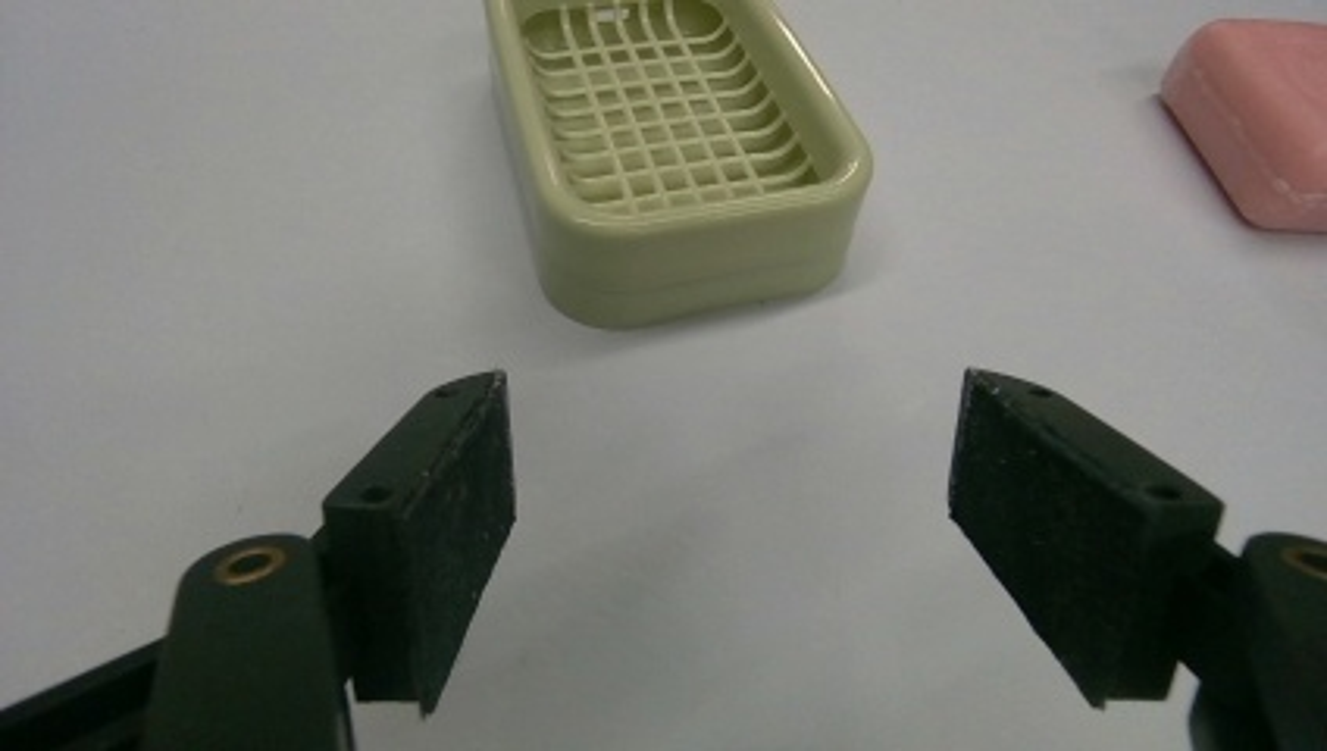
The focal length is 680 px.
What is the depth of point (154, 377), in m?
0.159
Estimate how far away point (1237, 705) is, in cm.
6.1
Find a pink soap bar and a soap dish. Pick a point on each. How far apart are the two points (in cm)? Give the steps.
Pink soap bar: at (1247, 76), depth: about 21.3 cm
Soap dish: at (690, 145), depth: about 19.1 cm
Gap across the image: about 17.9 cm
Depth gap = 21.3 - 19.1 = 2.2 cm
Total distance = sqrt(gap across the image^2 + depth gap^2) = sqrt(17.9^2 + 2.2^2) = 18.0 cm
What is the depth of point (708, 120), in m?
0.198
